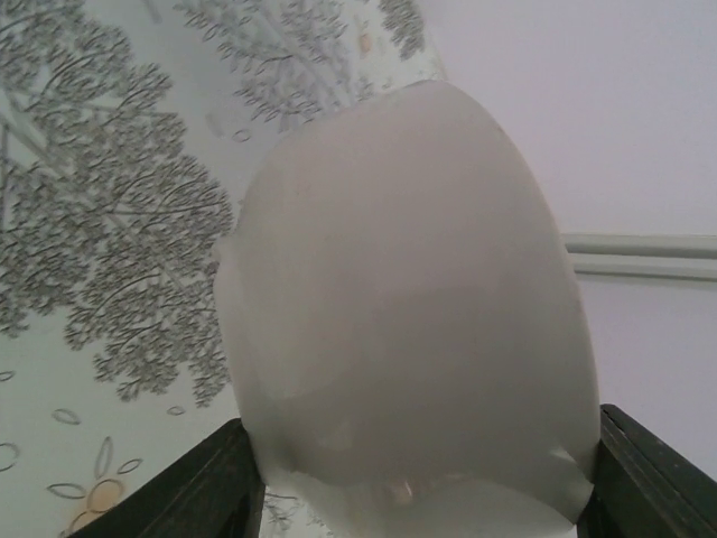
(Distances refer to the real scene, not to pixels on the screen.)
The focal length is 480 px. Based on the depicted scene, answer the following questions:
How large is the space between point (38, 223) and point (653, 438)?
0.460ft

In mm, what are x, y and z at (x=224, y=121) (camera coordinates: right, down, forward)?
(-45, -50, 169)

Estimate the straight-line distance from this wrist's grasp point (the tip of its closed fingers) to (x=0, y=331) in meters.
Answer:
0.100

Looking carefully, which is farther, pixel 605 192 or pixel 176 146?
pixel 605 192

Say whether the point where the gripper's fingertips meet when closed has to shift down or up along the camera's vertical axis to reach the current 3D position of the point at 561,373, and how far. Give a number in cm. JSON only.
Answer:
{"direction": "up", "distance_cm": 1.9}

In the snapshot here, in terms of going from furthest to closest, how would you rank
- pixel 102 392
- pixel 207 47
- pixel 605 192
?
pixel 605 192
pixel 207 47
pixel 102 392

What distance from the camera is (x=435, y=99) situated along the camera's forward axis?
84mm

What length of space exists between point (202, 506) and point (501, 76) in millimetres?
296

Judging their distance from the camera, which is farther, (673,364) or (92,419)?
(673,364)

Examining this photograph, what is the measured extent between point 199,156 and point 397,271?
0.365 feet

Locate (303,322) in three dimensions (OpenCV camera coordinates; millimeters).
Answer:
(-9, 9, 80)

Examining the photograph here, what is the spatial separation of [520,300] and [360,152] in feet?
0.117

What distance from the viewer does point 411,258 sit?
7.4cm

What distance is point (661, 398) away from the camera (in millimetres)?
320

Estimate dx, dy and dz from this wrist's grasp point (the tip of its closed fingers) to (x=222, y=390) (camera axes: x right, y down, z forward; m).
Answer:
(-0.058, 0.008, 0.080)

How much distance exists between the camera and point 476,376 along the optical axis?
7.2cm

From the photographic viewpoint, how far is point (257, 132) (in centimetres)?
18.1

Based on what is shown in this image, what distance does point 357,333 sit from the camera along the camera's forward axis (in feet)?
0.248

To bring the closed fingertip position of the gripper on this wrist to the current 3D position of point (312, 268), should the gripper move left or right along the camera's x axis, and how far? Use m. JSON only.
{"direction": "left", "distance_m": 0.018}

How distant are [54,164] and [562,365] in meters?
0.128

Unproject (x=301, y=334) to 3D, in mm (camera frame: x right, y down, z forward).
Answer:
(-9, 11, 80)

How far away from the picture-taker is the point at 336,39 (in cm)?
21.6

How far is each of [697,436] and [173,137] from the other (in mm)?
353

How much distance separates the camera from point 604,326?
14.30 inches

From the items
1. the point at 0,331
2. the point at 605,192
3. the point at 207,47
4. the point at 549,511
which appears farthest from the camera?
the point at 605,192

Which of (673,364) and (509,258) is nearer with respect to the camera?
(509,258)

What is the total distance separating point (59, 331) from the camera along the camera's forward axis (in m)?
0.130
